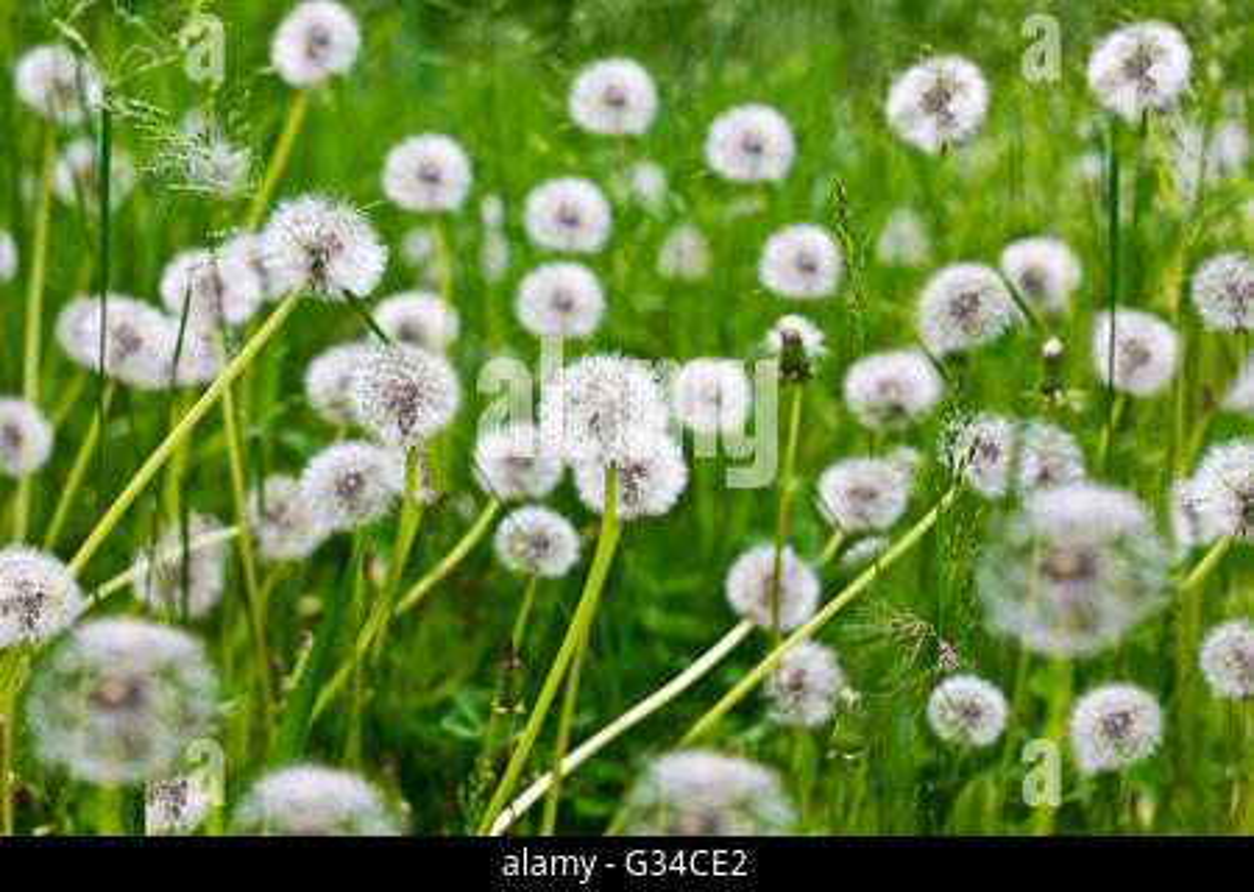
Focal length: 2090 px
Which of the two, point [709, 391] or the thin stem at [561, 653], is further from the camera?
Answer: point [709, 391]
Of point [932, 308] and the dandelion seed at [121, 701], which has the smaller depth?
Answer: dandelion seed at [121, 701]
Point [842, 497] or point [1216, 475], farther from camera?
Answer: point [842, 497]
